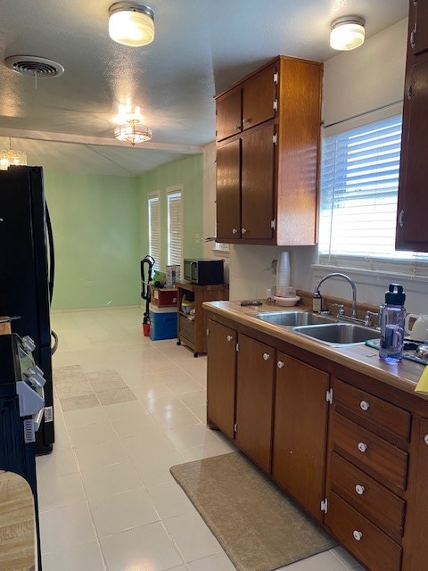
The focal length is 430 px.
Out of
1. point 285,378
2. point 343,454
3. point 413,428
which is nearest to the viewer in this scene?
point 413,428

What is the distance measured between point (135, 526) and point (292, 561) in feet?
2.49

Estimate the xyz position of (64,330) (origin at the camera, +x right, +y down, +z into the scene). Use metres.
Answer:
(-2.19, 0.66, 6.30)

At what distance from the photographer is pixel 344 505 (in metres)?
1.82

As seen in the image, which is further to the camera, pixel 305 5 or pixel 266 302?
pixel 266 302

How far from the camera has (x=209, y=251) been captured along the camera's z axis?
18.2 ft

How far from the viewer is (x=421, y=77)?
5.79 ft

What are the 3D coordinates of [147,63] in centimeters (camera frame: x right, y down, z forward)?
(-43, -143, 277)

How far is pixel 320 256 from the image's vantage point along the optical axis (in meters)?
2.89

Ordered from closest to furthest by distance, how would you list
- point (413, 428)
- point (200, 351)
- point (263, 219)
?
1. point (413, 428)
2. point (263, 219)
3. point (200, 351)

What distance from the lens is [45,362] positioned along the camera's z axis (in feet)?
8.96

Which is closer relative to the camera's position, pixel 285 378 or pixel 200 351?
pixel 285 378

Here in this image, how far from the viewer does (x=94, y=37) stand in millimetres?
2387

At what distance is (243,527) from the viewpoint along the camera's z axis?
2092 mm

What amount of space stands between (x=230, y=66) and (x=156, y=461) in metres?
2.61

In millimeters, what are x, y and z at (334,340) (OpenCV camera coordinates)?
(692, 314, 2459)

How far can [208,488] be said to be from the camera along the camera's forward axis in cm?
240

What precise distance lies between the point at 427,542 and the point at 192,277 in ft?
12.7

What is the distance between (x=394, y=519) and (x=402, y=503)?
0.08 m

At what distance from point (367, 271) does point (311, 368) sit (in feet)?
2.53

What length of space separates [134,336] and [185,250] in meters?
1.43

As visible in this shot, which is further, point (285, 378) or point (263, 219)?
point (263, 219)

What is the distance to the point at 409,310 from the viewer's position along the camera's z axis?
2.19 m
